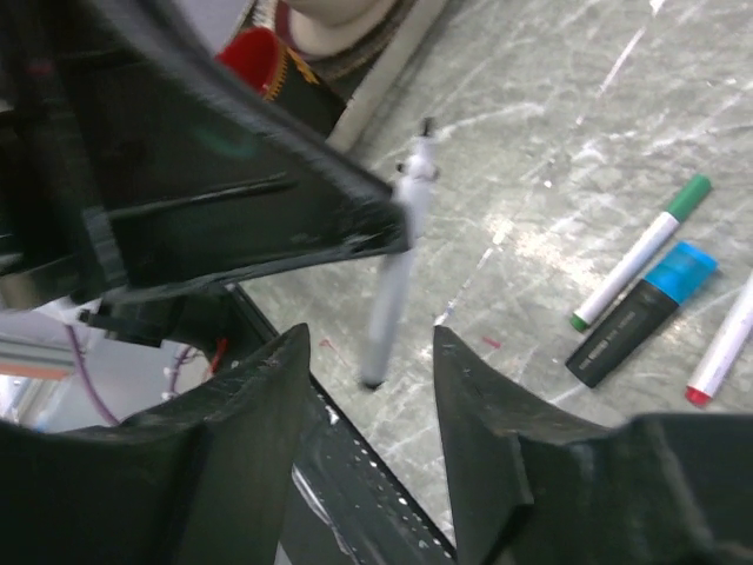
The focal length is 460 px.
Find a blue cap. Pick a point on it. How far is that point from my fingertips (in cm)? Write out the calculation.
Where the fingertips would meet: pixel (368, 338), depth ≈ 14.9 cm
Blue cap: pixel (686, 267), depth ≈ 27.4 cm
Forward = object depth - fingertip depth = 27.4 - 14.9 = 12.5 cm
Right of the fingertips ≈ 18.5 cm
Down from the fingertips ≈ -2.6 cm
Total distance = sqrt(forward^2 + right^2 + down^2) = sqrt(12.5^2 + 18.5^2 + (-2.6)^2) = 22.5 cm
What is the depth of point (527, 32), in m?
0.414
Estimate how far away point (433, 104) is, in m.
0.456
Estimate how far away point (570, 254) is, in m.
0.333
